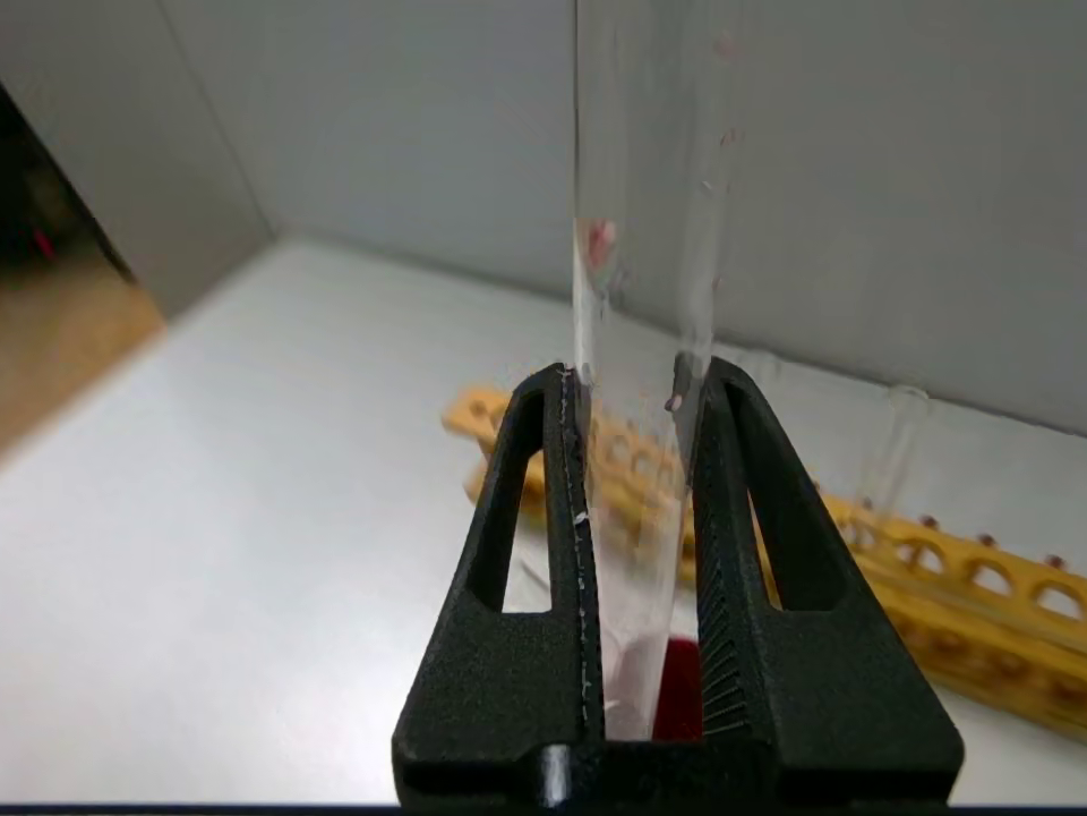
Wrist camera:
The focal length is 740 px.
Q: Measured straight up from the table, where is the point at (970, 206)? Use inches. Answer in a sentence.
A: Its height is 6.2 inches.
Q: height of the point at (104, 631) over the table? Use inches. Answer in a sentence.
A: Its height is 0.0 inches.
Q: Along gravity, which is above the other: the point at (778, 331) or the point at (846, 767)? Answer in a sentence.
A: The point at (846, 767) is higher.
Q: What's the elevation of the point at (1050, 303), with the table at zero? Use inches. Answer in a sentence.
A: Its height is 4.0 inches.
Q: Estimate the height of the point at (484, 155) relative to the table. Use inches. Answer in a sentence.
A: It's 5.3 inches up.
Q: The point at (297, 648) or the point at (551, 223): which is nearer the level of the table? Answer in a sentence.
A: It's the point at (297, 648).
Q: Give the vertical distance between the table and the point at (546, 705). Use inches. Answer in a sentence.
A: Its height is 12.6 inches.
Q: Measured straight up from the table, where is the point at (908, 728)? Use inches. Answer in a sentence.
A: Its height is 12.6 inches.
